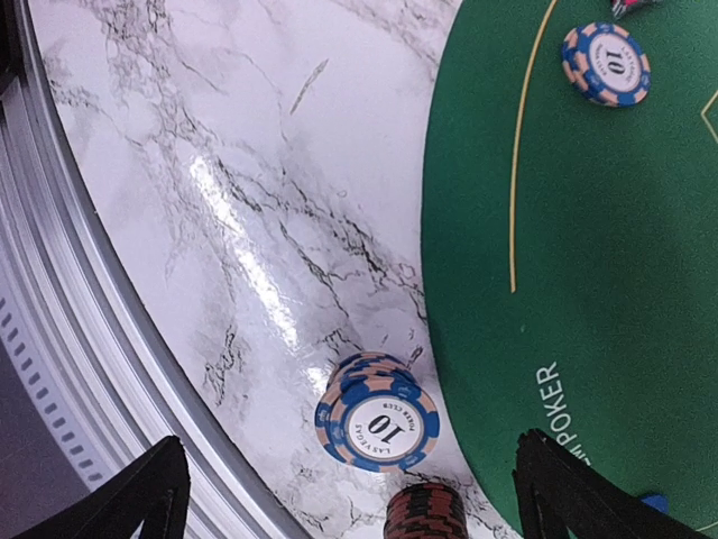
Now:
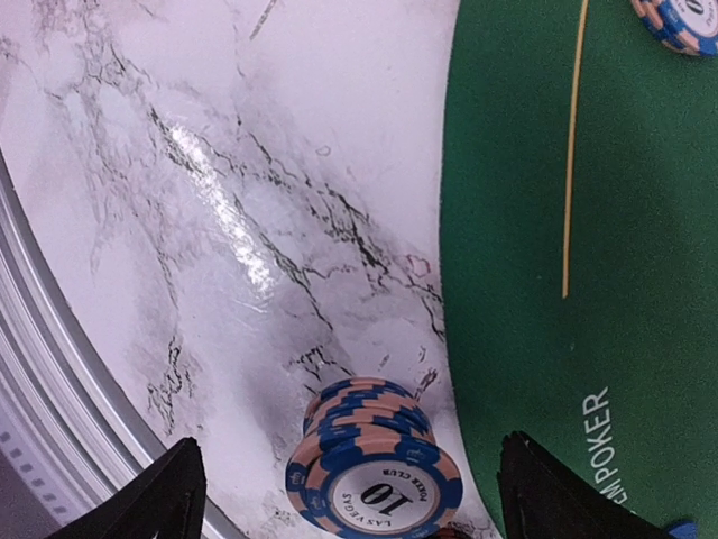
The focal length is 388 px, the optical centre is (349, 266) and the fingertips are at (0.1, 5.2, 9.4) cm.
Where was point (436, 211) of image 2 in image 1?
[418, 233]
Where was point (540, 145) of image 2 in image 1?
[490, 185]
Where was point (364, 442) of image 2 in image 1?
[370, 382]
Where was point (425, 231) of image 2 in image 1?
[411, 247]
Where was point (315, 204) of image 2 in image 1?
[337, 230]
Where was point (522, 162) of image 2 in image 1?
[477, 197]
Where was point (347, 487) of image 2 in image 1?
[358, 419]
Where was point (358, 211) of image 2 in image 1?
[365, 234]
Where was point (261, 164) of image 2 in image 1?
[300, 202]
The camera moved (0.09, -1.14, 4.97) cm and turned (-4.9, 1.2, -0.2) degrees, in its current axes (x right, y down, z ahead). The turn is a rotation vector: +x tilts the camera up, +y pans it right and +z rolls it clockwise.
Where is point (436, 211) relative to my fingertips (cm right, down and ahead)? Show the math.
Same point in image 1: (418, 233)
Lens distortion: small
Without the rotation = (418, 233) rotated by (4.9, -1.2, 0.2) degrees = (411, 200)
Parallax in x = 411 - 436 = -25 px
Pixels from centre = 411 - 349 = 62 px
Depth = (focal length · move right - pixels from centre · move ahead) / parallax = (388 · 0.09 - 62 · 4.97) / (-25) = (34.92 - 308.14) / (-25) = -273.22 / (-25) = 10.9 cm
Right of the camera = (x - centre x) · depth / focal length = (436 - 349) · 10.9 / 388 = 2.4 cm
Down from the camera = (y - centre y) · depth / focal length = (211 - 266) · 10.9 / 388 = -1.5 cm
From the fingertips = (right, down, depth) - fingertips = (2.4, -1.5, 10.9) - (0.1, 5.2, 9.4) = (2.3, -6.7, 1.5) cm
Between the fingers? no
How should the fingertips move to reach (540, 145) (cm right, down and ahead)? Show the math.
Same point in image 1: (490, 185)
Lens distortion: too large to triangulate
Depth ≈ 9.4 cm
Right of the camera ≈ 5.2 cm
Down from the camera ≈ -3.3 cm
From the fingertips = (right, down, depth) - fingertips = (5.2, -3.3, 9.4) - (0.1, 5.2, 9.4) = (5.1, -8.5, 0.0) cm
Between the fingers? no
